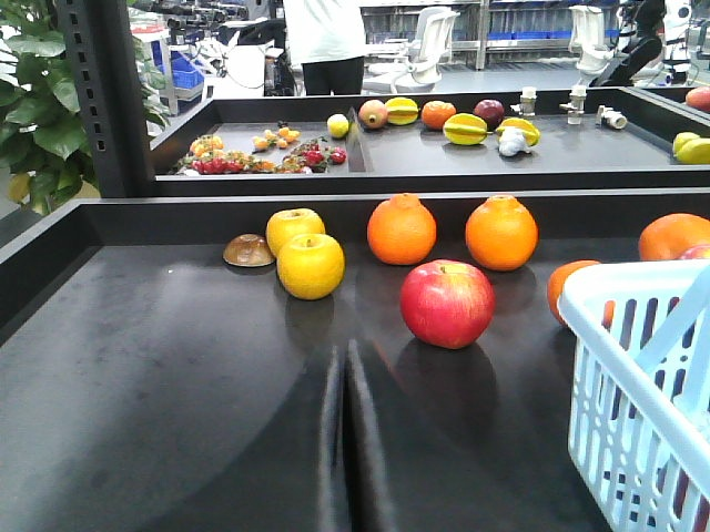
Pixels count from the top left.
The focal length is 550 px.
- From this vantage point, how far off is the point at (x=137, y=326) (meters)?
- 0.625 m.
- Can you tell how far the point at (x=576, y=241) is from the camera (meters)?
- Depth: 0.819 m.
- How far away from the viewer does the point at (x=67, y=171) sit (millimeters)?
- 1589 mm or so.
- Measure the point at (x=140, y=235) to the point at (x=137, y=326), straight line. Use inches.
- They're about 9.5 in apart.
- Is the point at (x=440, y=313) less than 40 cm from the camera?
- no
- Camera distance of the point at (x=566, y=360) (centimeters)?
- 55.2 cm, roughly.
